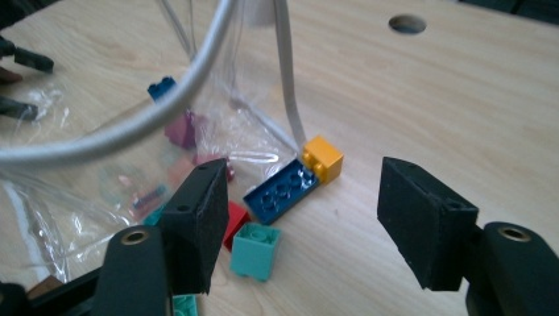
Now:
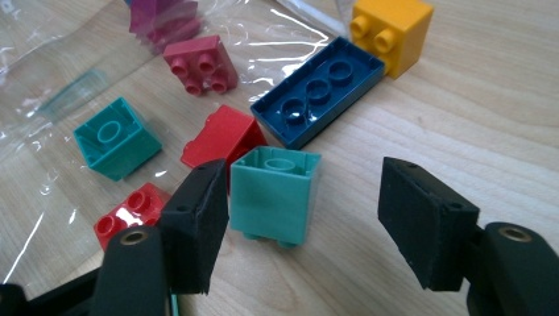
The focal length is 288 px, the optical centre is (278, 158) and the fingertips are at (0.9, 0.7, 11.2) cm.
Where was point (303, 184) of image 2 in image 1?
[270, 249]
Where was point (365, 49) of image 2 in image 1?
[309, 168]
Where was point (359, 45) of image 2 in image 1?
[306, 166]
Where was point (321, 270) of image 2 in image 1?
[277, 295]
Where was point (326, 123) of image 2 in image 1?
[285, 209]
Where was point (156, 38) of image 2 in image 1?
[189, 148]
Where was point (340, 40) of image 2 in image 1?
[296, 160]
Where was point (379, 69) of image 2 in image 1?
[315, 182]
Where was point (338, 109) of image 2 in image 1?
[293, 202]
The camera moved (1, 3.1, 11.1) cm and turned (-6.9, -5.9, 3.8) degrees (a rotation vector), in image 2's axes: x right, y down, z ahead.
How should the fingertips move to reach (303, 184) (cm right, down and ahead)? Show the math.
In image 1: (270, 249)
Lens distortion: small
With the camera's turn undone = (270, 249) rotated by (6.9, 5.9, -3.8) degrees = (304, 212)
Disparity in y = 212 - 184 = 28 px
Pixels from centre = 212 - 158 = 54 px
Depth = (focal length * move down - pixels from centre * move ahead) / disparity = (288 * 3.1 - 54 * 11.1) / 28 = (892.8 - 599.4) / 28 = 293.4 / 28 = 10.5 cm
Right of the camera = (x - centre x) * depth / focal length = (303 - 278) * 10.5 / 288 = 0.9 cm
Down from the camera = (y - centre y) * depth / focal length = (184 - 158) * 10.5 / 288 = 0.9 cm
Offset = (right, down, depth) - fingertips = (0.9, 0.9, 10.5) - (0.9, 0.7, 11.2) = (0.0, 0.2, -0.7) cm
Is that point where the fingertips would close? yes
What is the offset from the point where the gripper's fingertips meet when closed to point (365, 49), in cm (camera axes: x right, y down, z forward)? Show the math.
In image 1: (309, 168)
Lens distortion: small
With the camera's turn undone = (309, 168) rotated by (6.9, 5.9, -3.8) degrees = (339, 130)
Disparity in y = 130 - 49 = 81 px
Pixels from centre = 130 - 158 = -28 px
Depth = (focal length * move down - pixels from centre * move ahead) / disparity = (288 * 3.1 - (-28) * 11.1) / 81 = (892.8 - (-310.8)) / 81 = 1203.6 / 81 = 14.9 cm
Right of the camera = (x - centre x) * depth / focal length = (365 - 278) * 14.9 / 288 = 4.5 cm
Down from the camera = (y - centre y) * depth / focal length = (49 - 158) * 14.9 / 288 = -5.6 cm
Offset = (right, down, depth) - fingertips = (4.5, -5.6, 14.9) - (0.9, 0.7, 11.2) = (3.6, -6.3, 3.7) cm
Is that point where the fingertips would close? no
